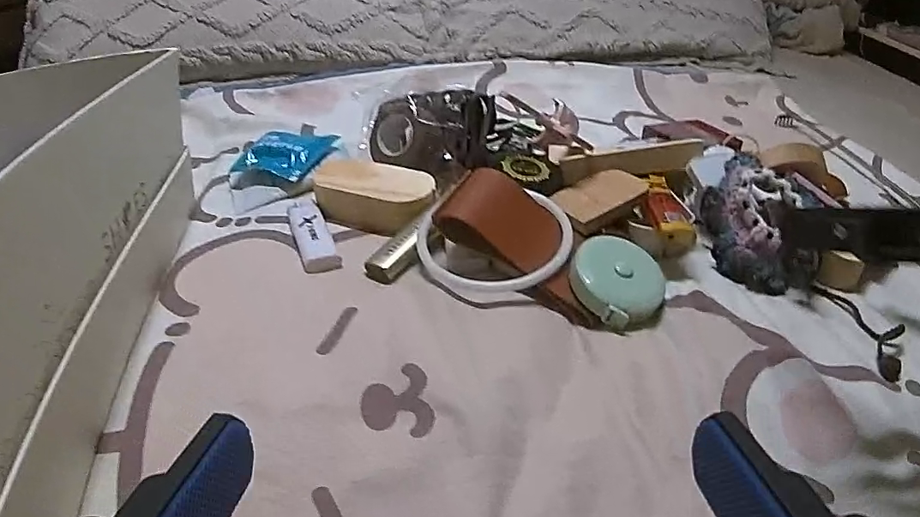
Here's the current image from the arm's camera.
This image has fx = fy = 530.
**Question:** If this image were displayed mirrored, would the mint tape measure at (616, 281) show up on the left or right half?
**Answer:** left

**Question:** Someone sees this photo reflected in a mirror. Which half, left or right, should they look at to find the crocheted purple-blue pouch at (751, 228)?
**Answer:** left

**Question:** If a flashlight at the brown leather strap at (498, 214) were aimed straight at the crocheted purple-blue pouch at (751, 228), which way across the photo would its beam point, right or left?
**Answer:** right

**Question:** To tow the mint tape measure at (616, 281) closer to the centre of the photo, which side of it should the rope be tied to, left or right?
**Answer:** left

